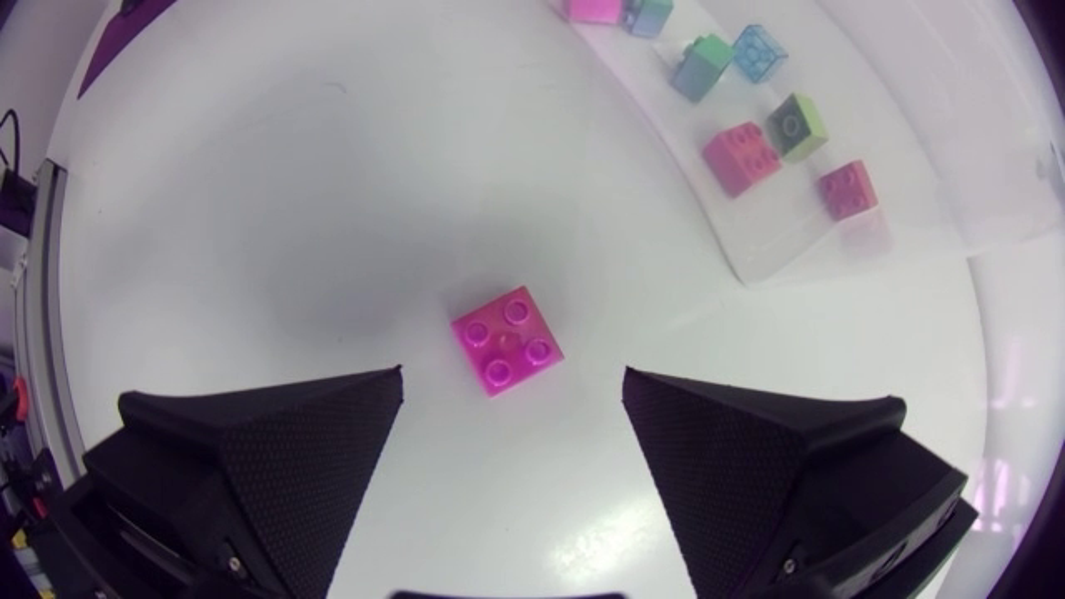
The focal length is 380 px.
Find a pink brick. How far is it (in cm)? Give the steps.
Position in the image: (505, 338)
Edge pixels: (470, 360), (545, 321)
Apparent span = √((545 − 470)² + (360 − 321)²) = 85 px
Actual span ≈ 3.1 cm
Distance = focal length × actual span / apparent span = 380 × 3.1 / 85 = 13.9 cm
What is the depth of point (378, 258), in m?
0.158
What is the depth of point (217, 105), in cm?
17.1
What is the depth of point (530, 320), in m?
0.137
